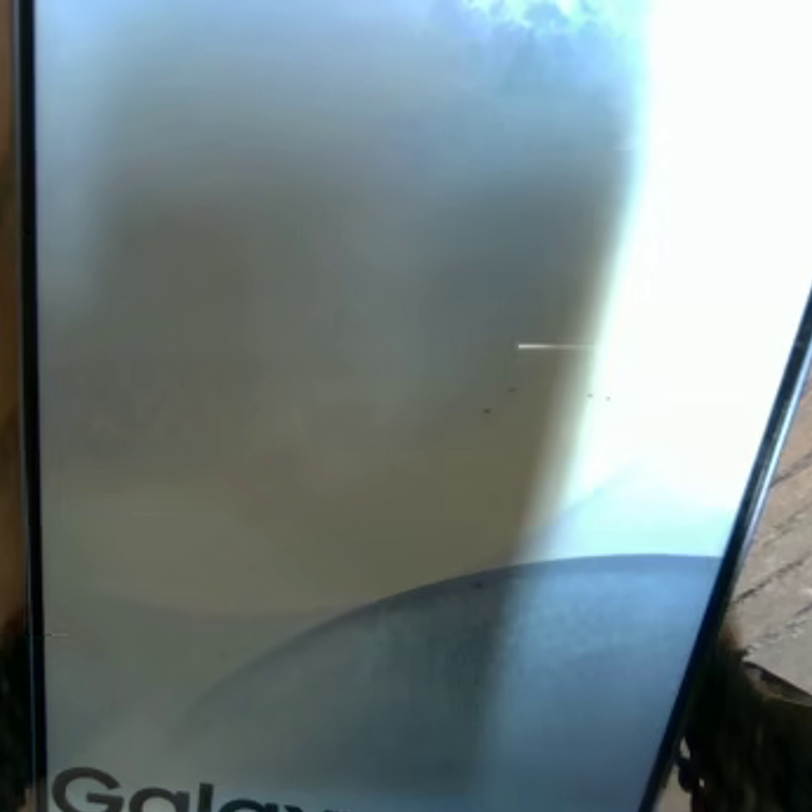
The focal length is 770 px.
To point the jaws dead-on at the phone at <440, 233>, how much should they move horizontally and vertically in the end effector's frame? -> 0.01 m to the right / 0.06 m up
